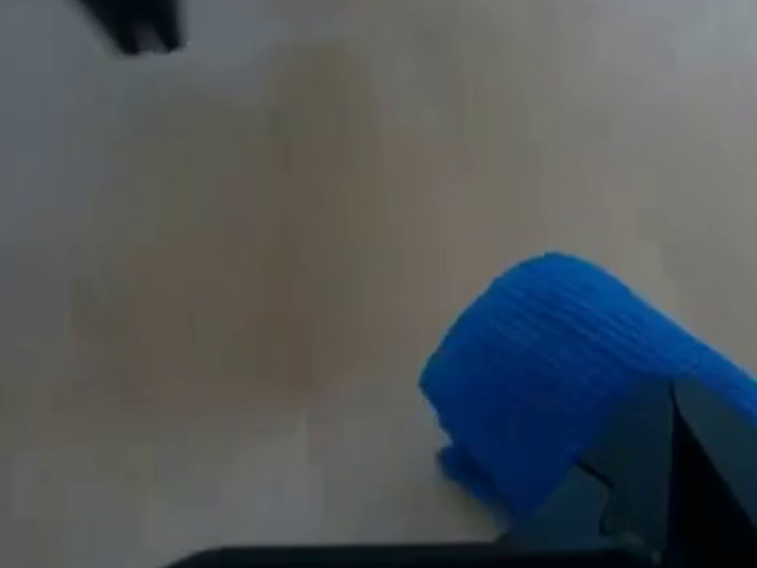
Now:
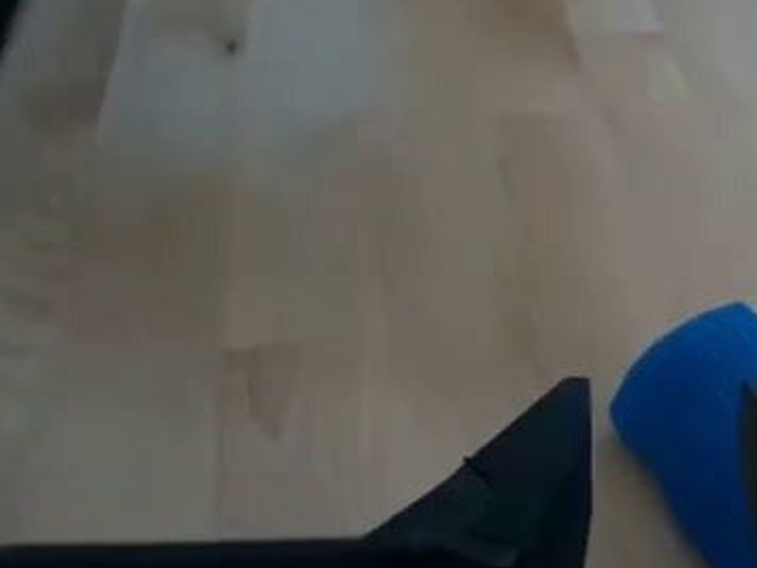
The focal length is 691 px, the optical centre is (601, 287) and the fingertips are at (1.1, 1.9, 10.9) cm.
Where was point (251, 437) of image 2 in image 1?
out of view
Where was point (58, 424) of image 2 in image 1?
out of view
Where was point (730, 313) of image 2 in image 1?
[548, 270]
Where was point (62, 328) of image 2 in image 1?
out of view
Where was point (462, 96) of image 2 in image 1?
[221, 22]
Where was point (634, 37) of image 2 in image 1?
out of view
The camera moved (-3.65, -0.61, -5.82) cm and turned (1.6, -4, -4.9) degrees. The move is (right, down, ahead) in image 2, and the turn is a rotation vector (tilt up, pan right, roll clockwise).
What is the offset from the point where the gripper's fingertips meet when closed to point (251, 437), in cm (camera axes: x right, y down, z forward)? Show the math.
Match in image 1: out of view, so can't triangulate
Depth ~ 17.8 cm
Right of the camera = (x - centre x) * depth / focal length = (251 - 601) * 17.8 / 691 = -9.0 cm
Down from the camera = (y - centre y) * depth / focal length = (437 - 287) * 17.8 / 691 = 3.9 cm
Offset = (right, down, depth) - fingertips = (-9.0, 3.9, 17.8) - (1.1, 1.9, 10.9) = (-10.1, 2.0, 6.9) cm
Would the fingertips close on that exact spot? no
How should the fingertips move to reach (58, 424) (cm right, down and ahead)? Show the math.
Match in image 1: out of view, so can't triangulate
Depth ~ 17.1 cm
Right of the camera ~ -13.7 cm
Down from the camera ~ 3.4 cm
Offset = (right, down, depth) - fingertips = (-13.7, 3.4, 17.1) - (1.1, 1.9, 10.9) = (-14.8, 1.5, 6.2) cm
Would the fingertips close on that exact spot? no
